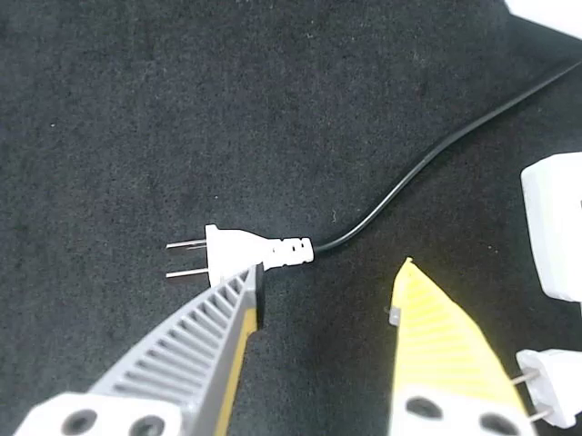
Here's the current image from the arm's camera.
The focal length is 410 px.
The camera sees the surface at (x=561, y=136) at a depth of 0.159 m.
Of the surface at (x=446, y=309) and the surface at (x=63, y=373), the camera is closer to the surface at (x=446, y=309).
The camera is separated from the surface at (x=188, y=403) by 0.075 m.
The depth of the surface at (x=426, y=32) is 0.168 m.
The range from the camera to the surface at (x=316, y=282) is 0.157 m.
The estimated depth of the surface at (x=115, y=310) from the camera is 0.160 m.
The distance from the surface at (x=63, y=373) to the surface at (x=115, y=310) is 0.030 m.
